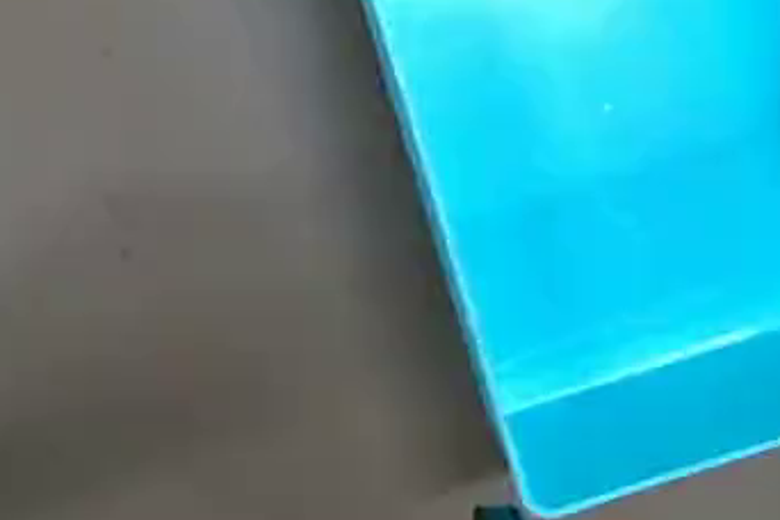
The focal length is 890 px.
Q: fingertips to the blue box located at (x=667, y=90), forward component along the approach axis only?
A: roughly 13.3in
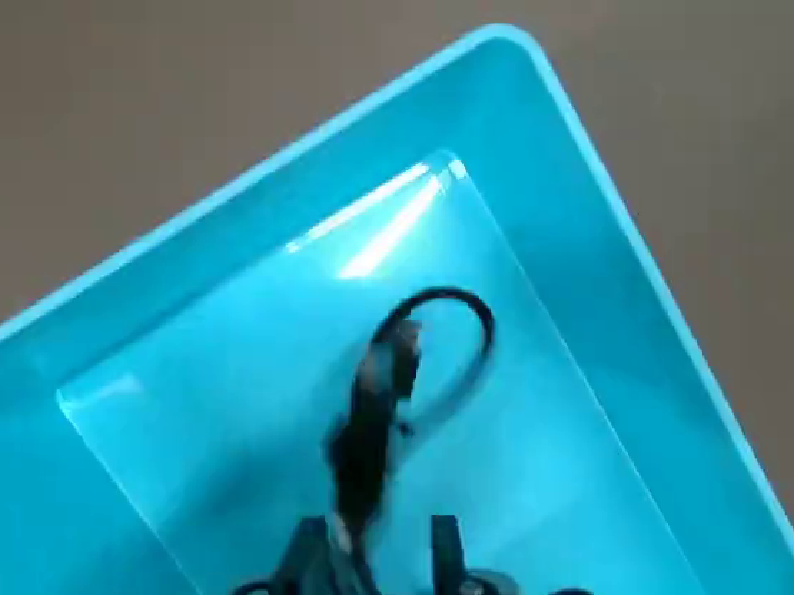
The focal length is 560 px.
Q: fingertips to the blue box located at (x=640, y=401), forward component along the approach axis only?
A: roughly 3.2in
